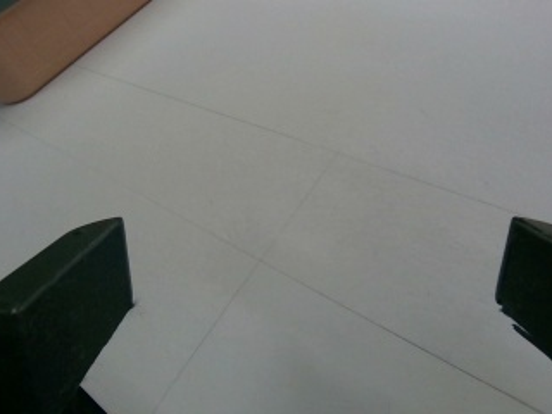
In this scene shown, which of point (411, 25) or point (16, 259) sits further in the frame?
point (411, 25)

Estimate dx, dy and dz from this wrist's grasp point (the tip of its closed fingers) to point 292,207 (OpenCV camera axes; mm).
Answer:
(1, -6, 127)

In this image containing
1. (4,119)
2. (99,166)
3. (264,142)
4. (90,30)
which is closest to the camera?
(264,142)

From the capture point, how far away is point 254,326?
200mm

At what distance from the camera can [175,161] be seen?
285 millimetres

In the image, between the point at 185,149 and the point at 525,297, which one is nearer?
the point at 525,297

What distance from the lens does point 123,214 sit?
0.264 m

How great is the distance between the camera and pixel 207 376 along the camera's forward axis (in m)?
0.190

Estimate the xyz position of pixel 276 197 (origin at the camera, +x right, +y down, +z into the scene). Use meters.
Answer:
(0.001, -0.006, 0.246)

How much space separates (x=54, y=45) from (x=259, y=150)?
26.3 centimetres

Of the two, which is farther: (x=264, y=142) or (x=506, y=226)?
(x=264, y=142)

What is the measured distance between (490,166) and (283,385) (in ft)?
0.575

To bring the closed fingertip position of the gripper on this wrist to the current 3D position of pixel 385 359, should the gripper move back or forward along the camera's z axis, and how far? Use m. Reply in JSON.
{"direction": "forward", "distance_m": 0.065}

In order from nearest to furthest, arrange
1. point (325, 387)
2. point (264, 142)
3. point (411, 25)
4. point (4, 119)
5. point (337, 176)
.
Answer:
point (325, 387)
point (337, 176)
point (264, 142)
point (411, 25)
point (4, 119)

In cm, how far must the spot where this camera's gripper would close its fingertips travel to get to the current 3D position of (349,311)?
9.9

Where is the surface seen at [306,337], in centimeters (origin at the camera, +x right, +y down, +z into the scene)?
(1.5, 6.6, 19.1)

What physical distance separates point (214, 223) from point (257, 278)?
0.051 metres

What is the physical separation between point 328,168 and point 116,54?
0.286 meters

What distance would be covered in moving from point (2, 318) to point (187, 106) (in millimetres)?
287

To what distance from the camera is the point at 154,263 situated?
0.774ft

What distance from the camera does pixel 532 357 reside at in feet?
0.542

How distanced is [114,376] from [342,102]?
0.235 meters

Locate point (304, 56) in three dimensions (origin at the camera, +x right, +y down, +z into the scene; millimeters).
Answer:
(25, -133, 330)

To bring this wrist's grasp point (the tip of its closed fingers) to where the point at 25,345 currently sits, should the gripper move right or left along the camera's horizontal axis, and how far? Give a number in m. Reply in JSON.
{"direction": "left", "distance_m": 0.048}

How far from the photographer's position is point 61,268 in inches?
2.65

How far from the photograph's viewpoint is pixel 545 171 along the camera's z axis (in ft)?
0.715

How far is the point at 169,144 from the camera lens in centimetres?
29.7
